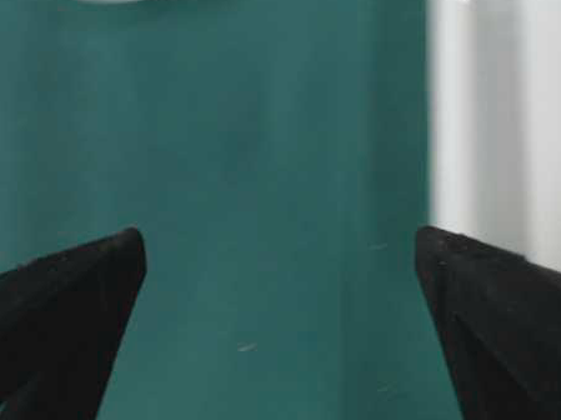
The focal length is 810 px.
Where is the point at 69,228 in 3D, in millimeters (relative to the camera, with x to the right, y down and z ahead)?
(-65, 6, 251)

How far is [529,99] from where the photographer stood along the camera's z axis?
0.911ft

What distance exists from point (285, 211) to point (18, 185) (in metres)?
0.08

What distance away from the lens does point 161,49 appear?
27.2cm

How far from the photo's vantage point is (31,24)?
10.62 inches

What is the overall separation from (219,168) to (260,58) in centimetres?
4.2

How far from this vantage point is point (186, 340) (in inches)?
9.64

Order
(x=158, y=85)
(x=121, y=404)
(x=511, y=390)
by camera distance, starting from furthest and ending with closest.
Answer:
1. (x=158, y=85)
2. (x=121, y=404)
3. (x=511, y=390)

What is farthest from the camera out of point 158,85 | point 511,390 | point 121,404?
point 158,85

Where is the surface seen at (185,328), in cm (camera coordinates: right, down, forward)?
(-2.9, 3.6, 24.6)

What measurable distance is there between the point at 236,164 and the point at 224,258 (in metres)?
0.03

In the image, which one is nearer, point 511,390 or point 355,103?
point 511,390

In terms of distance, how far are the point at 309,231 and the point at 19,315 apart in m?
0.16

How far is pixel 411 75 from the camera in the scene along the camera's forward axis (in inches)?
10.92

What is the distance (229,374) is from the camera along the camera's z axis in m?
0.24

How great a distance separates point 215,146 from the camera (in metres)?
0.26

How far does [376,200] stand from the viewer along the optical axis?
0.863ft

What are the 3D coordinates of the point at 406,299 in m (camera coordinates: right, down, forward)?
(0.040, 0.028, 0.255)

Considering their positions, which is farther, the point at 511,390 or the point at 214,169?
the point at 214,169

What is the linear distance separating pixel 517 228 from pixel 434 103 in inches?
1.98

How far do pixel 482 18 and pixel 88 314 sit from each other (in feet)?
0.68

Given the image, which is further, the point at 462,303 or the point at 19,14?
the point at 19,14

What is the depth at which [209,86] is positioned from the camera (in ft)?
0.88
